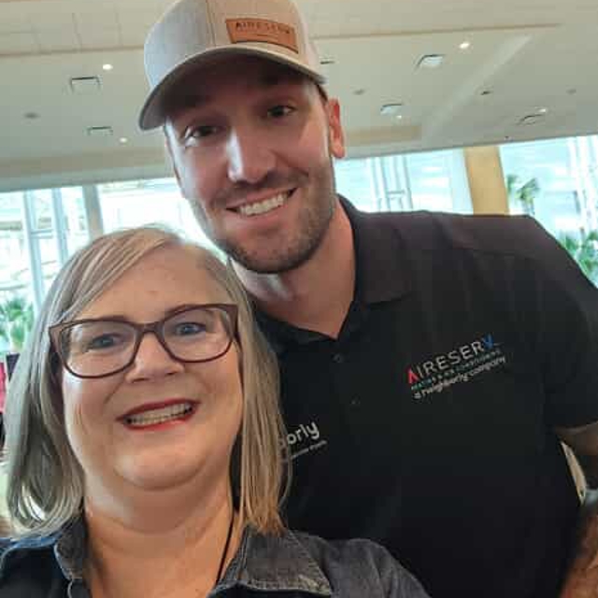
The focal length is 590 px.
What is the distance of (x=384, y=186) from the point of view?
10859mm

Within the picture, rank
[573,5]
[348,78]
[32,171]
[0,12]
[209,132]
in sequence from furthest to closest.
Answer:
1. [32,171]
2. [348,78]
3. [573,5]
4. [0,12]
5. [209,132]

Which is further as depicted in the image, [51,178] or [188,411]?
[51,178]

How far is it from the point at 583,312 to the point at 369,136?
26.1ft

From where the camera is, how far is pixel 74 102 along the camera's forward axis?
20.1 ft

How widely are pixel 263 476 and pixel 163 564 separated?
0.23 m

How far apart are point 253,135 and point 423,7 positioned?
185 inches

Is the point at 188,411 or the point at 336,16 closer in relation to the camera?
the point at 188,411

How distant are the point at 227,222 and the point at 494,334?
60 centimetres

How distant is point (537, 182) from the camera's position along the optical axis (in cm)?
1136

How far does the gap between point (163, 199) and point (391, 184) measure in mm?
4216

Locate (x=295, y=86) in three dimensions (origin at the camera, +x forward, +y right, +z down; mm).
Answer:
(1128, -6, -406)

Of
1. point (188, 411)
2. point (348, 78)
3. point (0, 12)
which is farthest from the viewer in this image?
point (348, 78)

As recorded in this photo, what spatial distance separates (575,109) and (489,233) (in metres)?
8.70

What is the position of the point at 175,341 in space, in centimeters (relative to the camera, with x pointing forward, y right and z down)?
(95, -20, 7)

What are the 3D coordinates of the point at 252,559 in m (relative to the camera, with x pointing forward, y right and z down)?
(1.00, -0.08, 0.44)

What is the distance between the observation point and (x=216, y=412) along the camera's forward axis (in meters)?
0.95

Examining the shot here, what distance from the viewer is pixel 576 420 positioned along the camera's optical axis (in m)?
1.26

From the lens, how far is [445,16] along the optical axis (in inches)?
209

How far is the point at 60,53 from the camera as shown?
5074 mm

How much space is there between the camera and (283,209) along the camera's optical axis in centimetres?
113

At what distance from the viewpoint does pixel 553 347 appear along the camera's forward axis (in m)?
1.23

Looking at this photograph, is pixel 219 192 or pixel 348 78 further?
pixel 348 78
